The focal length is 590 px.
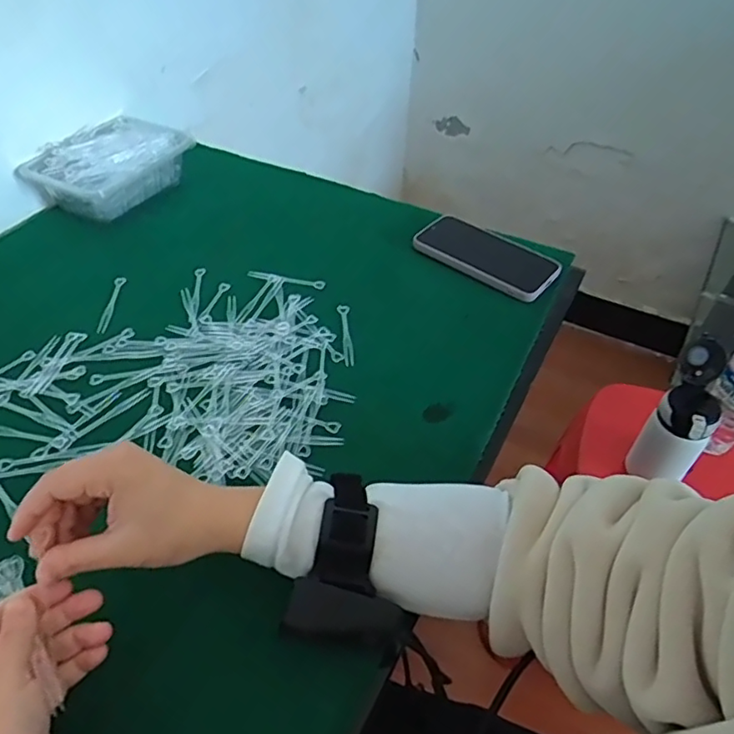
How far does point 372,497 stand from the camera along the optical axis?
15.37 inches

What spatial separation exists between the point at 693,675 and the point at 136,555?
0.980 ft

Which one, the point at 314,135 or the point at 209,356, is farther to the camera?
the point at 314,135

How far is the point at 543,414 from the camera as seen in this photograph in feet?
4.517

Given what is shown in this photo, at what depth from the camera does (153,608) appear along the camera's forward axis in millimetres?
459

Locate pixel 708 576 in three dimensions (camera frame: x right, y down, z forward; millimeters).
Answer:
(159, 97, 272)

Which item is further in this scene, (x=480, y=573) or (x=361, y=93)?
(x=361, y=93)

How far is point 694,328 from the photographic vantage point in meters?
1.528

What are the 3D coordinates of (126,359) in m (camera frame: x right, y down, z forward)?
(-0.225, -0.007, 0.547)

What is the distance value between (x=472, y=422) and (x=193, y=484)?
0.243m

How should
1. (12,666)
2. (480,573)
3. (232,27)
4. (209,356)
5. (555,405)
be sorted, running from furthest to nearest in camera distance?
1. (555,405)
2. (232,27)
3. (209,356)
4. (480,573)
5. (12,666)

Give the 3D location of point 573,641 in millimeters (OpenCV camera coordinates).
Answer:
(113, 151, 322)

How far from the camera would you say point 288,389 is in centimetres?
52.1

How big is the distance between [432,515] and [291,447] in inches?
5.76

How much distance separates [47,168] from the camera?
0.673 m

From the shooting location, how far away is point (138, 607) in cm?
45.5

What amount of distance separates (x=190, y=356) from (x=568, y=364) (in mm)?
1442

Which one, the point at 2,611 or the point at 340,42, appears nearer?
the point at 2,611

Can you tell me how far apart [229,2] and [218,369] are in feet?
1.979

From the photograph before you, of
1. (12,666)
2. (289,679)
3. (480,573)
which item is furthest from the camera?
(289,679)

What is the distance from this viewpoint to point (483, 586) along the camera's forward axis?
1.189 feet

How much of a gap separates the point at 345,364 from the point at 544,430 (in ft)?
3.084

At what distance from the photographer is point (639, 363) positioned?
166.1 cm
